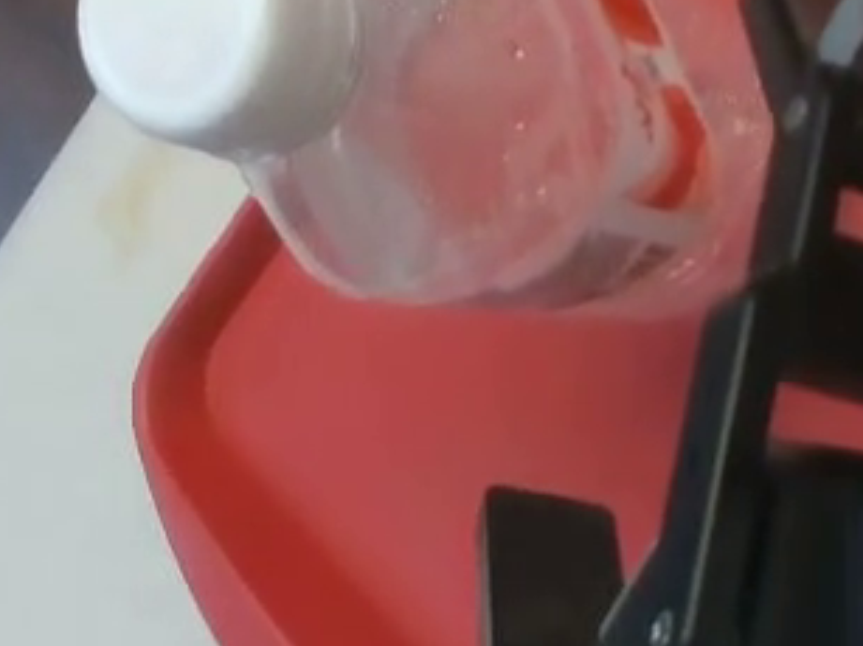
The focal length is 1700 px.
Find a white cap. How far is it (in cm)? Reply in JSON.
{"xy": [217, 9], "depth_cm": 21.6}
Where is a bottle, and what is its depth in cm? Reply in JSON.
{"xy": [468, 113], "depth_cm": 25.1}
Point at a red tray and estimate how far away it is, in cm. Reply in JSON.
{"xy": [324, 436], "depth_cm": 48.5}
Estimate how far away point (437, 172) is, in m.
0.253
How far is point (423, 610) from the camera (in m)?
0.473
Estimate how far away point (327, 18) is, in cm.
22.4
